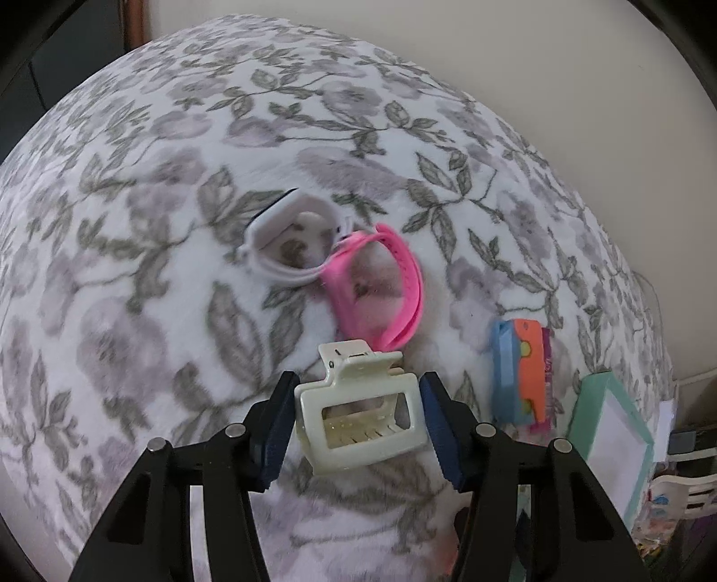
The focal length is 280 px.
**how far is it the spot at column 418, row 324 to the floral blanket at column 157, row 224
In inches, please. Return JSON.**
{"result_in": 7.0}

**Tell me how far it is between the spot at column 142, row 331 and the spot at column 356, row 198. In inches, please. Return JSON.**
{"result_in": 6.2}

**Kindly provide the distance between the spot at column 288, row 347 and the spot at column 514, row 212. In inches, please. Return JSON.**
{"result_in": 8.8}

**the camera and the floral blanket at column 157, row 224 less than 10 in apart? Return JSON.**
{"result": true}

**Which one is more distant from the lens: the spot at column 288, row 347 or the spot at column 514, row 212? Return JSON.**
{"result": "spot at column 514, row 212"}

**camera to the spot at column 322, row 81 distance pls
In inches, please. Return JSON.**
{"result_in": 8.6}

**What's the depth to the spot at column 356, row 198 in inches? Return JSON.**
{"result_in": 6.9}

